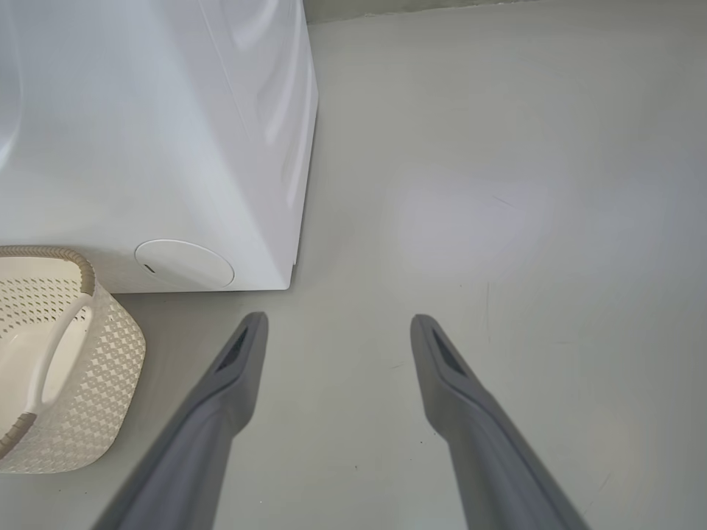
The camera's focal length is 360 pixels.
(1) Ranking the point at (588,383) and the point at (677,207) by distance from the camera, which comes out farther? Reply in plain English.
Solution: Of the point at (588,383) and the point at (677,207), the one with the larger depth is the point at (677,207).
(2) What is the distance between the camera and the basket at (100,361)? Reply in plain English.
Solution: From the lens, the basket at (100,361) is about 32.1 cm away.
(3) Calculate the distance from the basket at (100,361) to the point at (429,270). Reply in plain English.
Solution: A straight line from the basket at (100,361) to the point at (429,270) would be 35.8 cm long.
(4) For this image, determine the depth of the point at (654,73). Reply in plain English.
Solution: The camera is separated from the point at (654,73) by 59.2 cm.
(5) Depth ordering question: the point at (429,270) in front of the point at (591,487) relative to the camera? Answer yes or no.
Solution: No.
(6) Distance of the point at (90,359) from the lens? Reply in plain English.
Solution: Measured from the camera, the point at (90,359) is 30.9 cm away.
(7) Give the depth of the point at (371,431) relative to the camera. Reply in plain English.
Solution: The point at (371,431) lies at roughly 34.7 cm from the camera.
